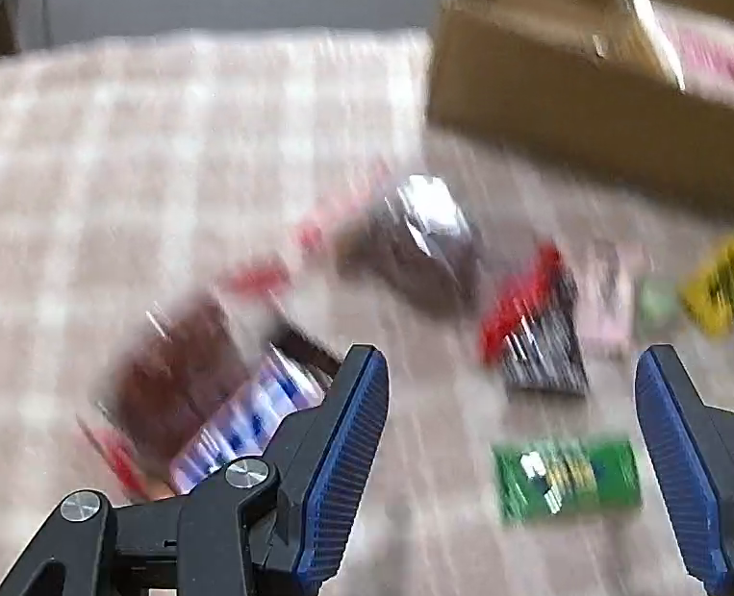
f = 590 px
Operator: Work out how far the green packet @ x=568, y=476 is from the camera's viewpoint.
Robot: Looking through the camera, the green packet @ x=568, y=476 is about 170 mm away.
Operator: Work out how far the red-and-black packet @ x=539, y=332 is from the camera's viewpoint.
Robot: Looking through the camera, the red-and-black packet @ x=539, y=332 is about 192 mm away.
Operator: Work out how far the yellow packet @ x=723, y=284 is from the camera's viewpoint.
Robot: Looking through the camera, the yellow packet @ x=723, y=284 is about 209 mm away.
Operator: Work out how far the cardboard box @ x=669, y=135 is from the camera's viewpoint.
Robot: Looking through the camera, the cardboard box @ x=669, y=135 is about 215 mm away.
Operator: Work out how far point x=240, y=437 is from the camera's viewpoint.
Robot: Looking through the camera, point x=240, y=437 is about 156 mm away.
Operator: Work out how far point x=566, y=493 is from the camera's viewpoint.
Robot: Looking through the camera, point x=566, y=493 is about 167 mm away.
